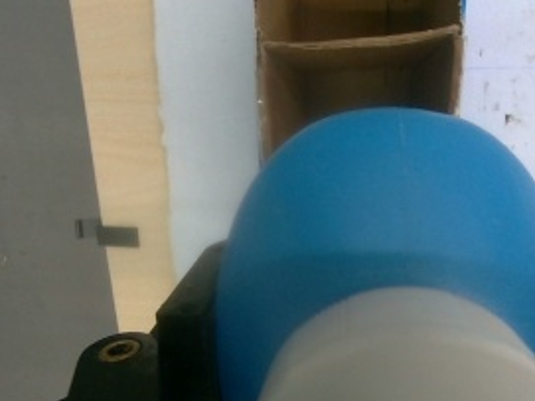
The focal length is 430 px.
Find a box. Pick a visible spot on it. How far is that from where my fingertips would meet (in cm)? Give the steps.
Where the fingertips would meet: pixel (360, 265), depth ≈ 11.4 cm
Box: pixel (328, 52), depth ≈ 22.1 cm
Forward = object depth - fingertip depth = 22.1 - 11.4 = 10.7 cm
Right of the fingertips ≈ -0.7 cm
Down from the fingertips ≈ -10.3 cm
Distance = √(forward² + right² + down²) = √(10.7² + (-0.7)² + (-10.3)²) = 14.9 cm
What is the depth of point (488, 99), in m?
0.359
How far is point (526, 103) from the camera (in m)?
0.358
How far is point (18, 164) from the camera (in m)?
1.077
